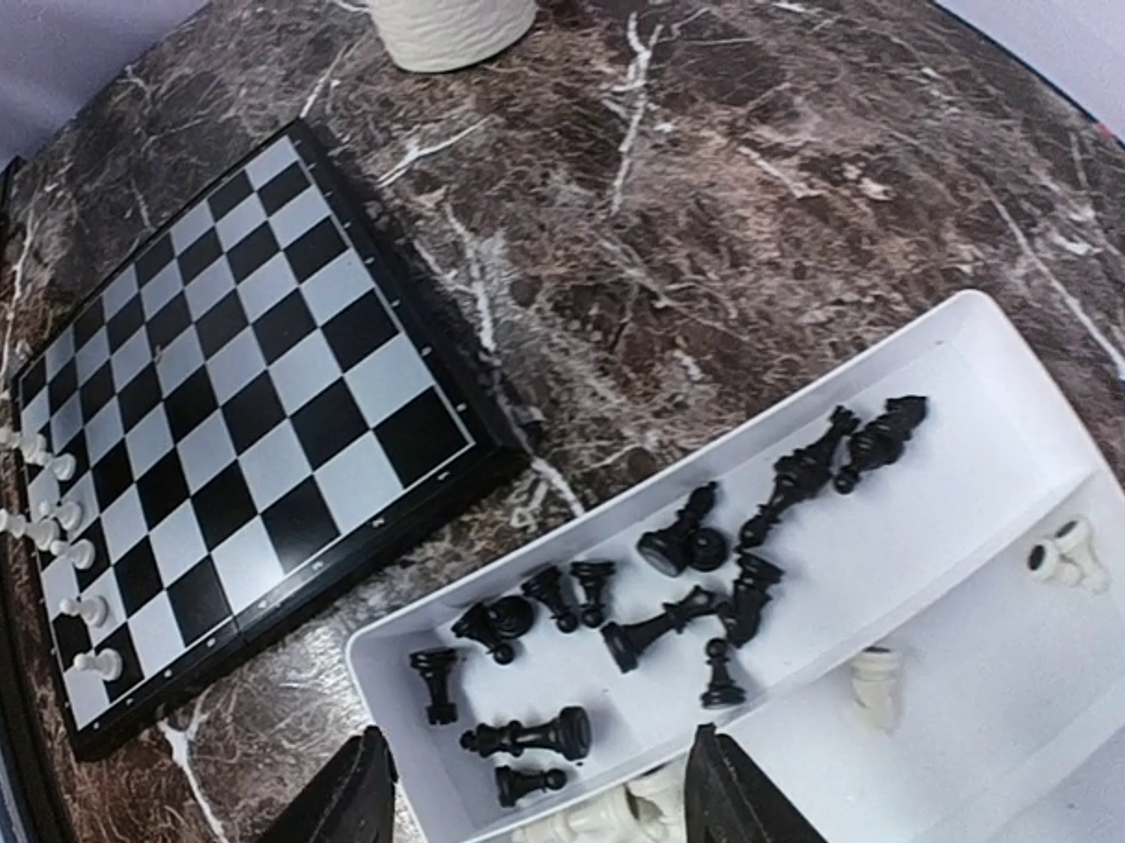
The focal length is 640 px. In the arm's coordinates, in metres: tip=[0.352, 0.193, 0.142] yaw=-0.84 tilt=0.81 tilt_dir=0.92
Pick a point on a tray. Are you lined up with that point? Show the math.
Tray: pixel (1001, 464)
Spot straight below the gripper: (611, 713)
Gap right in the picture: about 0.157 m
Gap up in the picture: about 0.077 m
Picture right, in the arm's axes = (cos(yaw), sin(yaw)) = (cos(-0.84), sin(-0.84)) = (0.667, -0.745)
Picture up, in the arm's axes = (-sin(yaw), cos(yaw)) = (0.745, 0.667)
Move = gap right * picture right + gap up * picture up = 0.157 * (0.667, -0.745) + 0.077 * (0.745, 0.667) = (0.162, -0.066) m
Target = tip + move = (0.352, 0.193) + (0.162, -0.066) = (0.514, 0.127) m
Length of the move = sqrt(0.162^2 + (-0.066)^2) = 0.175 m
Lined up (within 0.02 m)? 0.175 >= 0.02, so no
